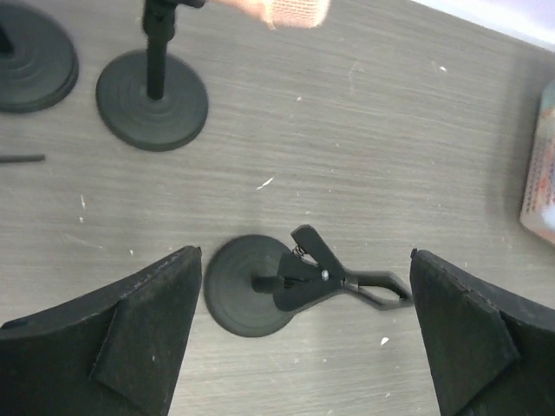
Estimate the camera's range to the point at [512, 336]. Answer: 7 centimetres
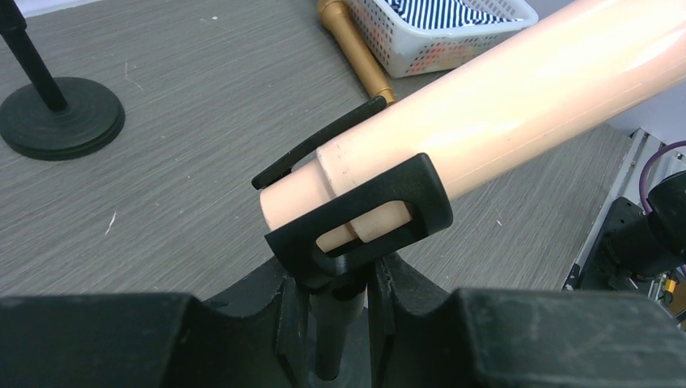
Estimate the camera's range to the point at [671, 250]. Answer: 36 centimetres
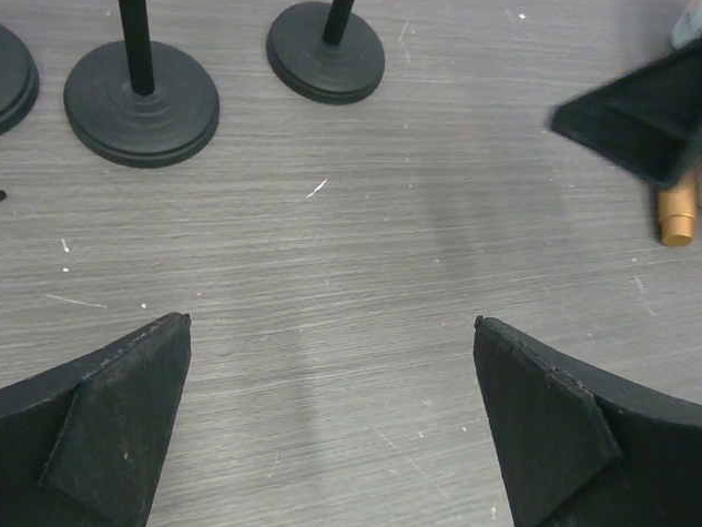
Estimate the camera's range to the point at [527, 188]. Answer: 45 centimetres
